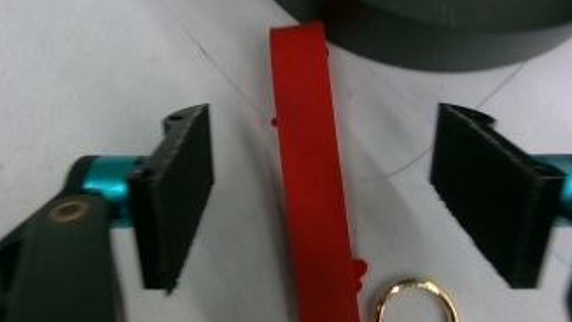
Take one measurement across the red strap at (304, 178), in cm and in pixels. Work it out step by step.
Physical size ≈ 1.5 cm
Edges: (284, 181), (340, 174)
Size in pixels = √((340 - 284)² + (181 - 174)²) = 56 px
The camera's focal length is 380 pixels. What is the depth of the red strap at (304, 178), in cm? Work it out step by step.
Depth = focal length · physical size / size in pixels = 380 · 1.5 / 56 = 10.2 cm
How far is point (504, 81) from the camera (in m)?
0.12
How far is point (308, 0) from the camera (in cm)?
11.2
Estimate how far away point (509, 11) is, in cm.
12.7
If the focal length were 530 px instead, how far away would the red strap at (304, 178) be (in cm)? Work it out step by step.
Depth = focal length · physical size / size in pixels = 530 · 1.5 / 56 = 14.2 cm
